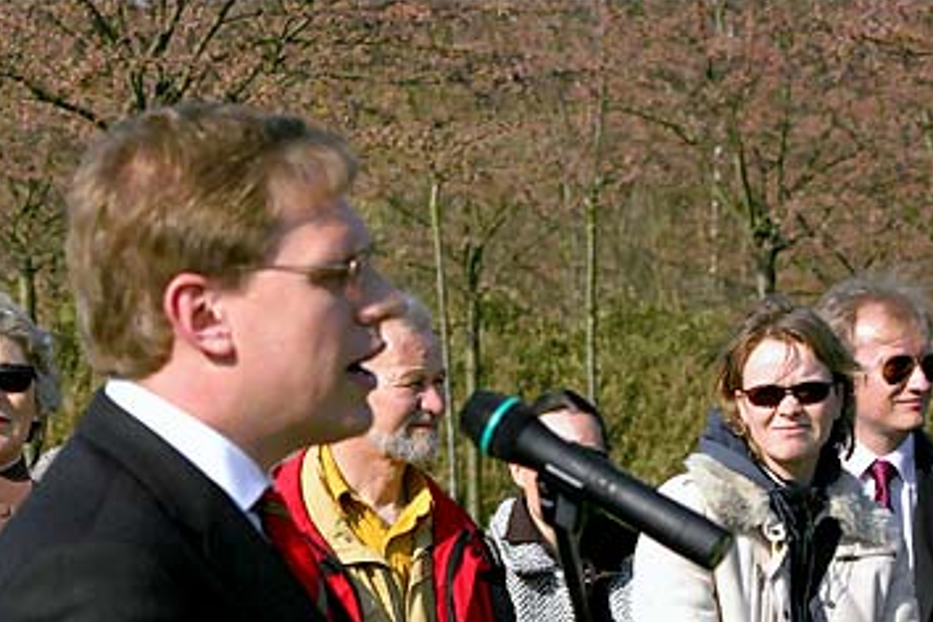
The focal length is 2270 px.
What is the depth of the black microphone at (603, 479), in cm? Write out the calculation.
Edges: (463, 407), (730, 546)
Real span across the view ≈ 43.0 cm
Span in the image = √((730 − 463)² + (546 − 407)²) = 301 px
Depth = focal length × real span ÷ span in the image = 2270 × 43.0 ÷ 301 = 324.3 cm
